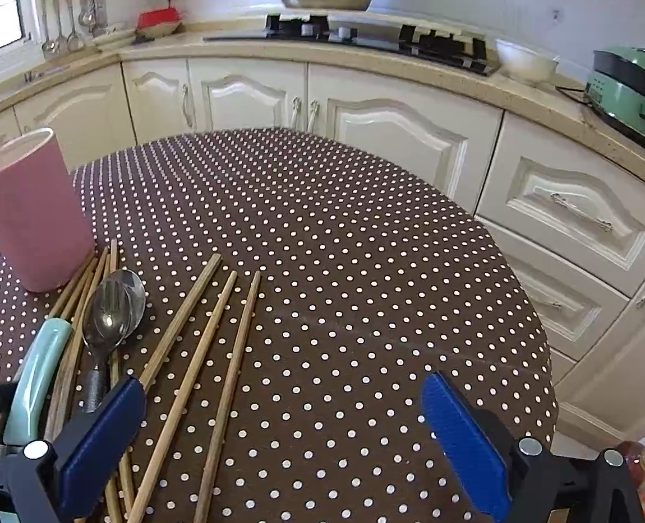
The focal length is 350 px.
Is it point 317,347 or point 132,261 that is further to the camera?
point 132,261

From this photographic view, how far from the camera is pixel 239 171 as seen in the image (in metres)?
0.334

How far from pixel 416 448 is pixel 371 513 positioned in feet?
0.127

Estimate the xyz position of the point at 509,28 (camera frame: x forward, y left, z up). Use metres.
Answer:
(0.762, -0.587, 0.710)

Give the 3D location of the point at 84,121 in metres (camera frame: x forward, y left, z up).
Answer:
(0.915, 0.791, 0.500)

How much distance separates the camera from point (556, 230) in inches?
22.30

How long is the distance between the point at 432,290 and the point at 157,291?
18.2cm

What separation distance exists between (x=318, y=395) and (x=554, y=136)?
23.23 inches

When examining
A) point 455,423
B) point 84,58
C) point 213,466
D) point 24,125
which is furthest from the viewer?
point 84,58

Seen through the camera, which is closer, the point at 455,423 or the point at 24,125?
the point at 455,423

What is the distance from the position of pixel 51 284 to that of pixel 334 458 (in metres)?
0.227

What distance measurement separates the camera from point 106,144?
103.5 cm

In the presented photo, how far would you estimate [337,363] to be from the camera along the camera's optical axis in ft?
0.582

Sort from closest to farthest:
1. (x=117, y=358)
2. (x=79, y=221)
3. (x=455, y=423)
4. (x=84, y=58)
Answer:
(x=455, y=423), (x=117, y=358), (x=79, y=221), (x=84, y=58)

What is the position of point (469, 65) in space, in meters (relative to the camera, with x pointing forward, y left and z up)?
(0.567, -0.301, 0.389)

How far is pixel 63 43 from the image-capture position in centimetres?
100.8

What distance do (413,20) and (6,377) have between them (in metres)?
0.884

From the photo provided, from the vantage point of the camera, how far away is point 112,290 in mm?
183

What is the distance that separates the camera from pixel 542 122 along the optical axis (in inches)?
18.65

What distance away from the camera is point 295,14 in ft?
2.424

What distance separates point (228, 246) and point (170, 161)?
177 mm

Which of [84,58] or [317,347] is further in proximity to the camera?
[84,58]

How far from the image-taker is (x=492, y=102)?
0.503m
